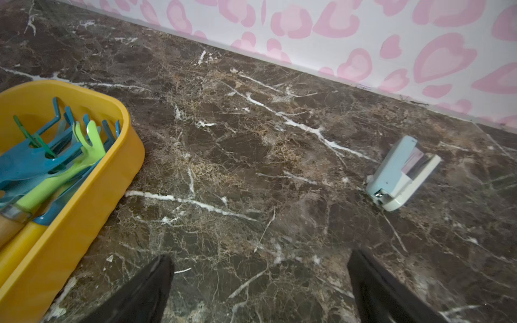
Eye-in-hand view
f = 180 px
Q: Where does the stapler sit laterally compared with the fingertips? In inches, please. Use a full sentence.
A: I need to move sideways to line up with the stapler, and the move is 7 in to the right.
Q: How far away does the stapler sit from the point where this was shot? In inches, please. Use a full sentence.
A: The photo places the stapler at a depth of 9 in.
